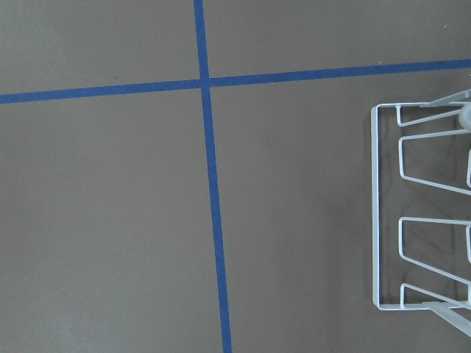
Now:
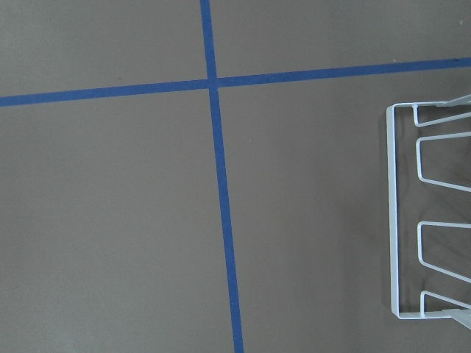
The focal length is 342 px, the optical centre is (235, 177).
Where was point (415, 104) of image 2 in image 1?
[398, 105]
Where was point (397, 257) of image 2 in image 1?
[379, 251]
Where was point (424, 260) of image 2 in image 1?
[404, 254]
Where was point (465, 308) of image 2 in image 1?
[444, 301]
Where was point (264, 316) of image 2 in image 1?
[251, 305]
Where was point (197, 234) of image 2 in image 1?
[188, 226]
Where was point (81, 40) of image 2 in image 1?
[80, 40]
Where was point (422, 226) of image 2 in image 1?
[403, 221]
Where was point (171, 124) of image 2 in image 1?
[165, 122]
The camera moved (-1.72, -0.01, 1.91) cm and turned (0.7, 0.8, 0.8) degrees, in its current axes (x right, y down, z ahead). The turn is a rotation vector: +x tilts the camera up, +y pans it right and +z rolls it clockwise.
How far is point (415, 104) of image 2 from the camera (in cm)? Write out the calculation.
Match in image 1: (398, 105)
Lens distortion: small
Corrected for the turn = (398, 105) rotated by (-0.7, -0.8, -0.8) degrees = (391, 108)
Parallax in x = 391 − 415 = -24 px
Pixels from centre = 391 − 235 = 156 px
Depth = (focal length × move right − pixels from centre × move ahead) / parallax = (342 × (-1.72) − 156 × 1.91) / (-24) = (-588.24 − 297.96) / (-24) = -886.2 / (-24) = 36.9 cm
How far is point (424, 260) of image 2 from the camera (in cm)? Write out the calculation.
Match in image 1: (404, 254)
Lens distortion: small
Corrected for the turn = (404, 254) rotated by (-0.7, -0.8, -0.8) degrees = (400, 256)
Parallax in x = 400 − 424 = -24 px
Pixels from centre = 400 − 235 = 165 px
Depth = (focal length × move right − pixels from centre × move ahead) / parallax = (342 × (-1.72) − 165 × 1.91) / (-24) = (-588.24 − 315.15) / (-24) = -903.39 / (-24) = 37.6 cm
